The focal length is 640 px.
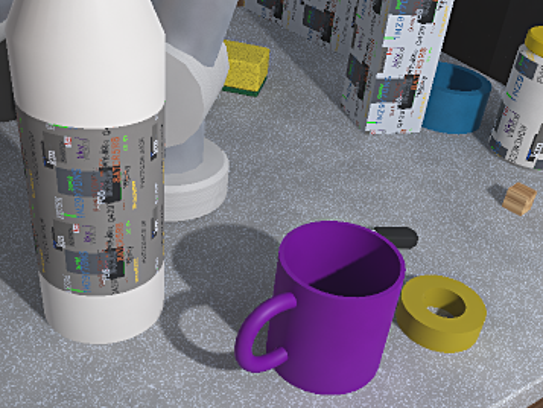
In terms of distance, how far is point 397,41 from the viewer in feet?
2.11

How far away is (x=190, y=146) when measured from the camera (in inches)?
20.31

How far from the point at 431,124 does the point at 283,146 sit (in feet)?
0.61

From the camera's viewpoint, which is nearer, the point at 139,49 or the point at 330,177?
the point at 139,49

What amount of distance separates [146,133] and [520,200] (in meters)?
0.38

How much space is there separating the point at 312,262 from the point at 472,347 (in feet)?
0.43

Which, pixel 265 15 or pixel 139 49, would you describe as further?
pixel 265 15

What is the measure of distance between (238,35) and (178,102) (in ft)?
1.55

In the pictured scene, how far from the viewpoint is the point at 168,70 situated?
457 millimetres

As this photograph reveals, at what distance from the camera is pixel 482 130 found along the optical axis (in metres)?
0.74

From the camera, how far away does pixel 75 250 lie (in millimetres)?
368

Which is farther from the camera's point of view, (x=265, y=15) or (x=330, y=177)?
(x=265, y=15)

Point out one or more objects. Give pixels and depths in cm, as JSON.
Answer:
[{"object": "block", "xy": [519, 198], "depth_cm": 58.4}, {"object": "box", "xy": [400, 25], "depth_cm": 63.4}]

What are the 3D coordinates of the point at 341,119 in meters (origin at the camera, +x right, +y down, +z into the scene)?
(0.080, -0.095, 0.723)

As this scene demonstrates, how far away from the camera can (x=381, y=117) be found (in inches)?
27.15

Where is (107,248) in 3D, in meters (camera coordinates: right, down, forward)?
(-0.092, 0.026, 0.370)

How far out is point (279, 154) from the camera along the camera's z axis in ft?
2.10

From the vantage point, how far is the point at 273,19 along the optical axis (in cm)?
97.7
